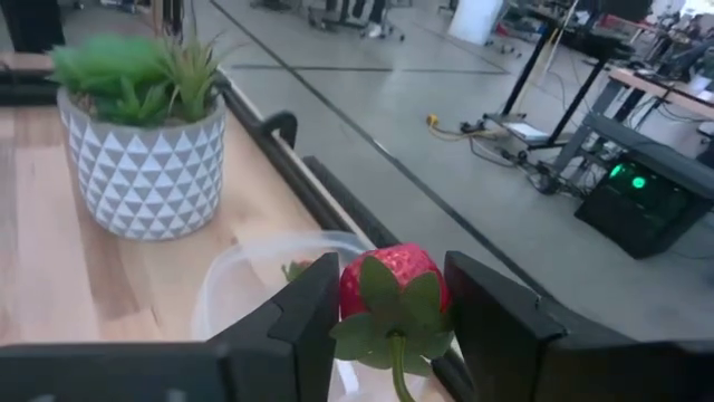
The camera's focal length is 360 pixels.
What distance is pixel [423, 219] from the camera at? Give it in centimeters. 195 cm
Relative to the camera, is the toy strawberry near [392, 287] nearer than pixel [245, 114]? Reply YES or NO. YES
How far back from the lens is pixel [471, 276]? Give it in centimeters. 9 cm
Where along the depth axis is pixel [307, 118], counting from the camera? Give it in centimeters. 256 cm
Which is further into the scene, pixel [633, 93] or pixel [306, 29]? pixel [306, 29]
